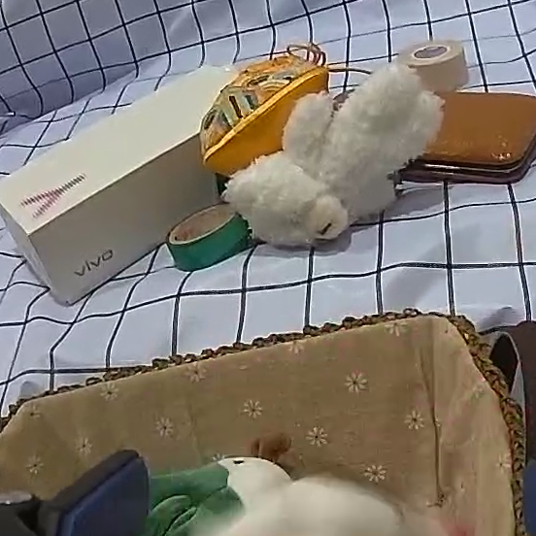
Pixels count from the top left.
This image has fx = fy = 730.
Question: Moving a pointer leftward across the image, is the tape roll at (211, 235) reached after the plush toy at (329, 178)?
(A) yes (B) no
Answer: A

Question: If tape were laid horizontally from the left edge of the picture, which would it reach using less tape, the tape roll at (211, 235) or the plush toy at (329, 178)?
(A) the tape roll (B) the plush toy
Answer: A

